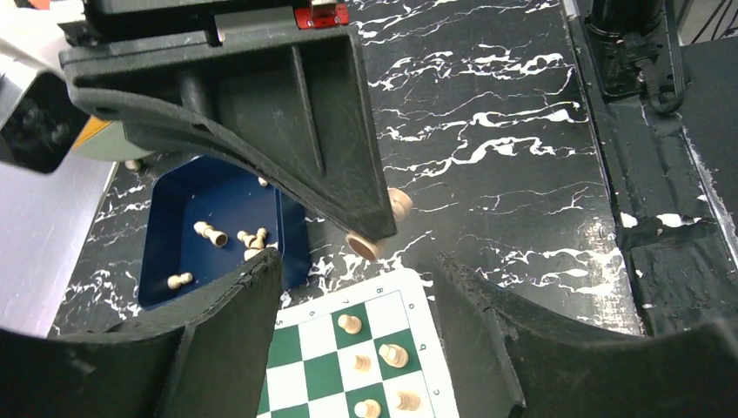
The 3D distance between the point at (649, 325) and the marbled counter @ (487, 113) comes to 24.8 centimetres.
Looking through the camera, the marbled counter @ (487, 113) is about 41.2 centimetres away.
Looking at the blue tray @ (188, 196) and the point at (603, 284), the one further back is the blue tray @ (188, 196).
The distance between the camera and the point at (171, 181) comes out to 49.6 centimetres.
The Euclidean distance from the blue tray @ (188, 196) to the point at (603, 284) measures 50.0 centimetres.
